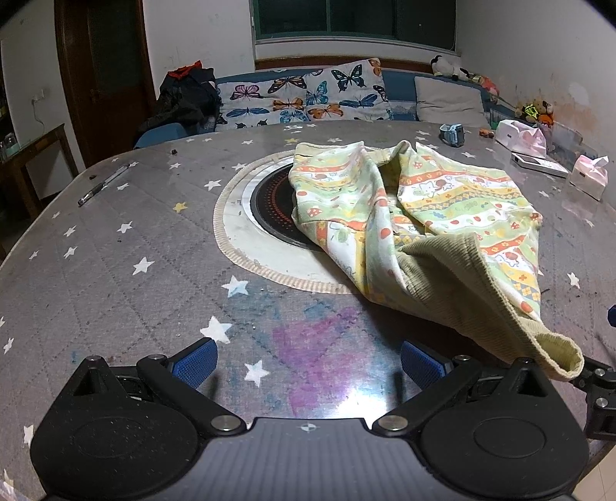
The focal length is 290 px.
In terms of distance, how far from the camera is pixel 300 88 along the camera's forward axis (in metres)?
1.595

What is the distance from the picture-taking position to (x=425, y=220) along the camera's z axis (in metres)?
0.258

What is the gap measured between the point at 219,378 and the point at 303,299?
83 mm

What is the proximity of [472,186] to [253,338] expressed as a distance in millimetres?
332

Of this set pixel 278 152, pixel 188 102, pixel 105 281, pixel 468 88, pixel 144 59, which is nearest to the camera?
pixel 105 281

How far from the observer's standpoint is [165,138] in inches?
46.34

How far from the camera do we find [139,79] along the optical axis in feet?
5.059

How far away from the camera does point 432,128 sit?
0.552 meters

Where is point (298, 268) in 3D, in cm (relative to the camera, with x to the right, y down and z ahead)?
(-0.9, -0.3, 23.5)

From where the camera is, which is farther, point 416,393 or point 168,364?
point 416,393

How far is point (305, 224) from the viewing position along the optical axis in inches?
9.89

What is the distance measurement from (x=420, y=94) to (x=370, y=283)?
83.78 inches

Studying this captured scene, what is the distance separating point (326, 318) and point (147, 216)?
10.39 inches

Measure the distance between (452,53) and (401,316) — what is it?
325.6 centimetres

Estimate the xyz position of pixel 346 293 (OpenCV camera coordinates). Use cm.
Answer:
(2.7, 1.6, 21.2)

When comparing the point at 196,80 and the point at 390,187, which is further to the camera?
the point at 196,80

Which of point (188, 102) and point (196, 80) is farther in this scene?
point (196, 80)

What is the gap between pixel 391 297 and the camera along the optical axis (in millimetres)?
172

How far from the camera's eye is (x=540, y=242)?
24.9cm

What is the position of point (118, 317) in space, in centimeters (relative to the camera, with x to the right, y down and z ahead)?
(-16.0, 3.8, 19.9)

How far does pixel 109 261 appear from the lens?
253 mm

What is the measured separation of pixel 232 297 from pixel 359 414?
0.125 m

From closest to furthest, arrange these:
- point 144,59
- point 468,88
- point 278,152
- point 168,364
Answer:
point 168,364, point 278,152, point 144,59, point 468,88
